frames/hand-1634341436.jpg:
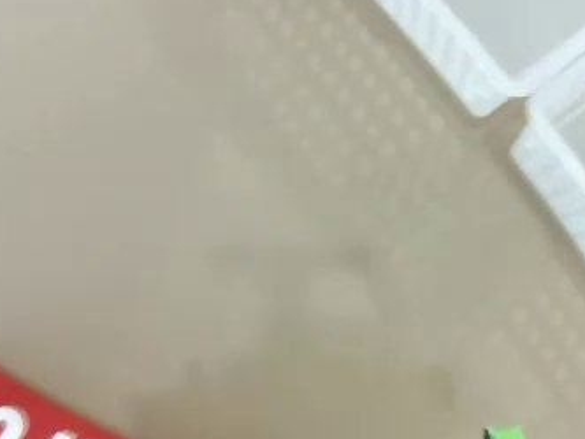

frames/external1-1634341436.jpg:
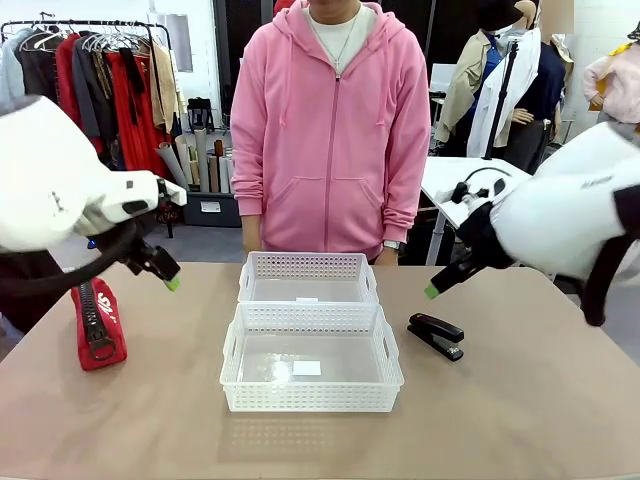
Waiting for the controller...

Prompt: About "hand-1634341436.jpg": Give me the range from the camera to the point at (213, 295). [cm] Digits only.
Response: 31.6

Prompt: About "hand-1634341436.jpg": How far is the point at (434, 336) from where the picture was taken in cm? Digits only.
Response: 30.9

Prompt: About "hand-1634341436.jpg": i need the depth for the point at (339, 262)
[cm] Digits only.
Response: 31.5

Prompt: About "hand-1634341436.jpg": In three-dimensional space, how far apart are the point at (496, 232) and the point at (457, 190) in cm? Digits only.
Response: 2.9

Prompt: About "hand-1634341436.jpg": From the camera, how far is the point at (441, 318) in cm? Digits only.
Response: 31.0

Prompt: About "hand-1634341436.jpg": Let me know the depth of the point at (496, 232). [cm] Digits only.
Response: 31.3

